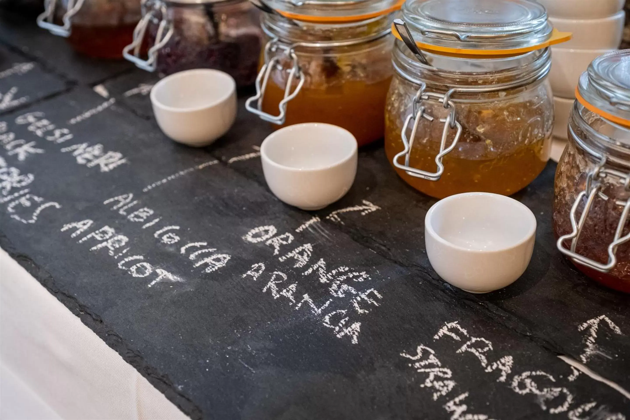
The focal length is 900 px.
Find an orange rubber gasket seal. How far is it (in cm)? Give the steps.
Location: (490, 53)
Edges: (396, 36), (572, 36)
Apparent size = 572 - 396 = 176 px
Real size ~ 10.8 cm
Distance from the camera = focal length * real size / apparent size = 900 * 10.8 / 176 = 55.2 cm
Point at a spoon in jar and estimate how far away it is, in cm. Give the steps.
Location: (409, 40)
Edges: (395, 19), (426, 65)
Apparent size = sqrt((426 - 395)**2 + (65 - 19)**2) = 55 px
Real size ~ 3.4 cm
Distance from the camera = focal length * real size / apparent size = 900 * 3.4 / 55 = 55.6 cm
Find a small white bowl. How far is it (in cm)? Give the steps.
Location: (480, 240)
Edges: (424, 238), (533, 243)
Apparent size = sqrt((533 - 424)**2 + (243 - 238)**2) = 109 px
Real size ~ 6.4 cm
Distance from the camera = focal length * real size / apparent size = 900 * 6.4 / 109 = 52.8 cm
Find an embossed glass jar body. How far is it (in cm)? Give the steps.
Location: (480, 117)
Edges: (386, 114), (551, 126)
Apparent size = sqrt((551 - 386)**2 + (126 - 114)**2) = 165 px
Real size ~ 10.6 cm
Distance from the camera = focal length * real size / apparent size = 900 * 10.6 / 165 = 57.8 cm
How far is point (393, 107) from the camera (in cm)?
61.0
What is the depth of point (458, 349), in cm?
50.4
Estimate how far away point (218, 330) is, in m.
0.526
